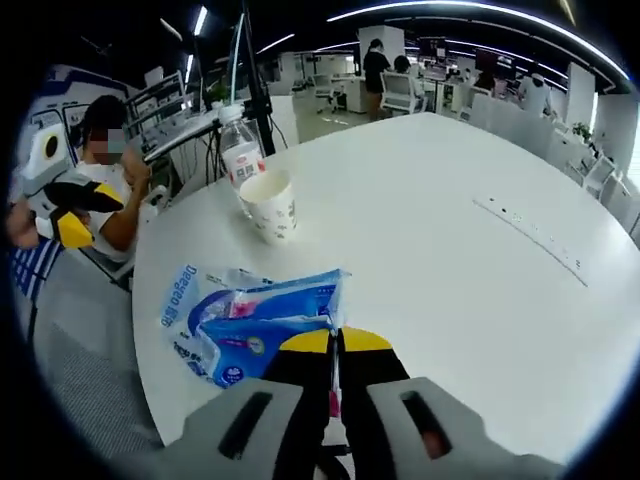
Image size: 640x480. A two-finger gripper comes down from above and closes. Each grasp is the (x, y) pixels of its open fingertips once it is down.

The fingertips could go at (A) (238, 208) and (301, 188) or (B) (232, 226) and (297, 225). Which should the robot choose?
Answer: A

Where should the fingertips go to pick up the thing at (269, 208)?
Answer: [[239, 214], [303, 192]]

